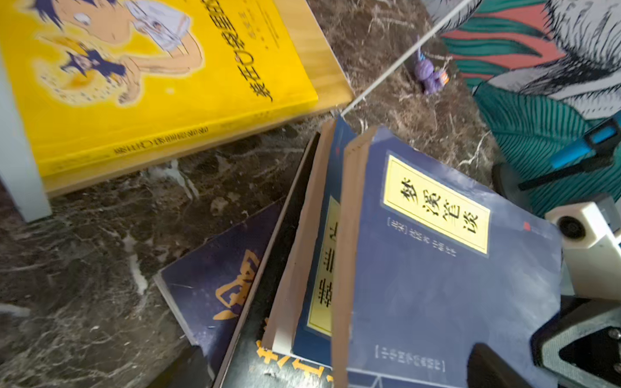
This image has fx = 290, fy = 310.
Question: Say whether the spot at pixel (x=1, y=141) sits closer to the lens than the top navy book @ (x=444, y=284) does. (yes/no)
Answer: Yes.

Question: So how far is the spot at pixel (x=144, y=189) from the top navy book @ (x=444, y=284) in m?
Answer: The actual distance between the spot at pixel (x=144, y=189) and the top navy book @ (x=444, y=284) is close to 0.218 m.

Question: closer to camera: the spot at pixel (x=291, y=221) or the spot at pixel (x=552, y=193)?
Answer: For the spot at pixel (x=291, y=221) versus the spot at pixel (x=552, y=193), closer to the camera is the spot at pixel (x=291, y=221).

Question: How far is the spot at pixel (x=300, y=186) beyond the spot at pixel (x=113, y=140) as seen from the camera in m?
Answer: How much farther the spot at pixel (x=300, y=186) is than the spot at pixel (x=113, y=140) from the camera: 0.066 m.

